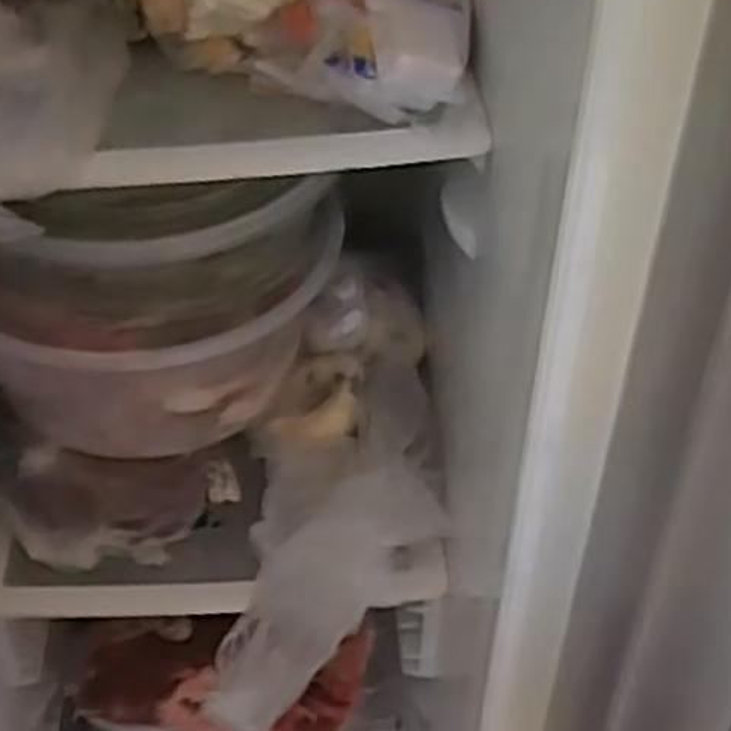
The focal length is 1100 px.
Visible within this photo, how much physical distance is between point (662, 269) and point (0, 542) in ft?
1.646

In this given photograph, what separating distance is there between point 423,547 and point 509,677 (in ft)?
0.511

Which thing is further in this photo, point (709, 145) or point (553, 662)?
point (553, 662)

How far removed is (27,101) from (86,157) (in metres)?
0.033

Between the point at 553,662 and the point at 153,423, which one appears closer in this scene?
the point at 553,662

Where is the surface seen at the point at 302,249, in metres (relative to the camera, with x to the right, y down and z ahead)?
(-0.037, -0.066, 0.642)

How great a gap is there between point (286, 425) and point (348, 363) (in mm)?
56

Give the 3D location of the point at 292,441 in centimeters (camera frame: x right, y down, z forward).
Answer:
(-4.6, 4.7, 68.0)

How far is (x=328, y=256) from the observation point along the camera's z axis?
2.022 ft

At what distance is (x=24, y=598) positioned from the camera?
0.665m

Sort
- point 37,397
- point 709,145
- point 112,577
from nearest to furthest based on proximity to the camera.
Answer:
1. point 709,145
2. point 37,397
3. point 112,577

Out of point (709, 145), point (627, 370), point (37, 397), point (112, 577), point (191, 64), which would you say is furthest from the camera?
point (112, 577)

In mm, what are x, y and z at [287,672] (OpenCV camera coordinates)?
(-37, 148, 520)

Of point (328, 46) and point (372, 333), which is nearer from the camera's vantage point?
point (328, 46)

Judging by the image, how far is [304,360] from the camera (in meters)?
0.704

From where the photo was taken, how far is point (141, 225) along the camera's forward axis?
1.752 ft

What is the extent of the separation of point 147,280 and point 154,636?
0.361m

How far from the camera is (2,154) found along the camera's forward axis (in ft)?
1.489

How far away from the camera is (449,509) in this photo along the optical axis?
691mm

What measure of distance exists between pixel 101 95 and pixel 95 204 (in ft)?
0.167

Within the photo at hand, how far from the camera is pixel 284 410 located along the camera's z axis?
2.270ft

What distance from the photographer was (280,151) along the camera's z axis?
0.490m

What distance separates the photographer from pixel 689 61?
1.084ft
